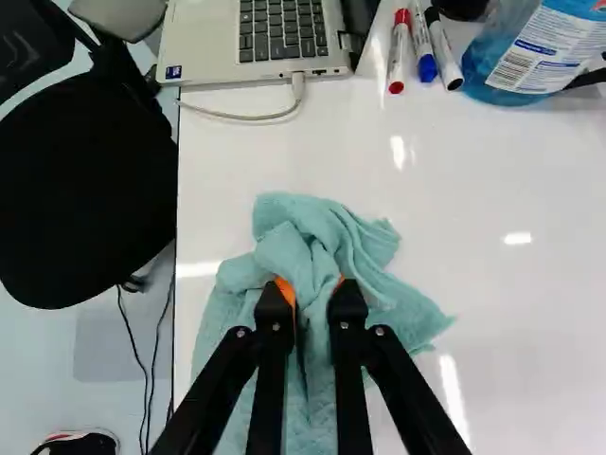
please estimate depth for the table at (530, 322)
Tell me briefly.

Around 194 mm.

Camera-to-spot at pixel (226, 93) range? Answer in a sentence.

The spot at pixel (226, 93) sits about 255 mm away.

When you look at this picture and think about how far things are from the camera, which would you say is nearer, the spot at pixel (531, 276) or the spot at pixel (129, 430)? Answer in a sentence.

The closer one is the spot at pixel (531, 276).

